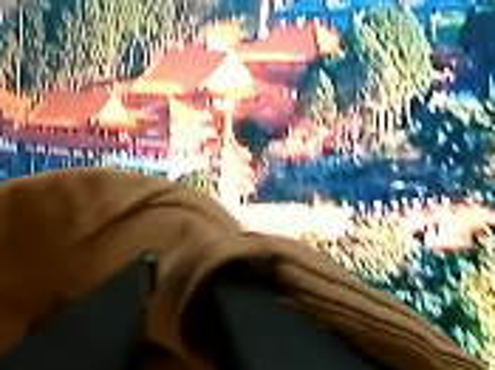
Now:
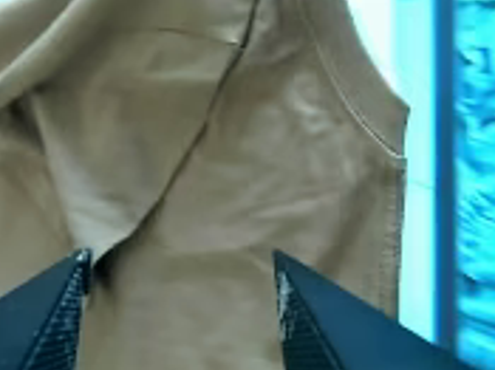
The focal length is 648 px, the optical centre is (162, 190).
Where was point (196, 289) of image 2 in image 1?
out of view
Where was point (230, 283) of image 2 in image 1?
out of view
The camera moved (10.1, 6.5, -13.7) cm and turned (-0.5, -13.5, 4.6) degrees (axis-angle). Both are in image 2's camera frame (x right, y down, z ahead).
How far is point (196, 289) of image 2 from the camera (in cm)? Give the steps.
Same point in image 1: out of view, so can't triangulate
Depth by eye ~ 38.9 cm
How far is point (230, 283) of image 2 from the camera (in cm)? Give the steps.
Same point in image 1: out of view, so can't triangulate
Depth by eye ~ 37.6 cm
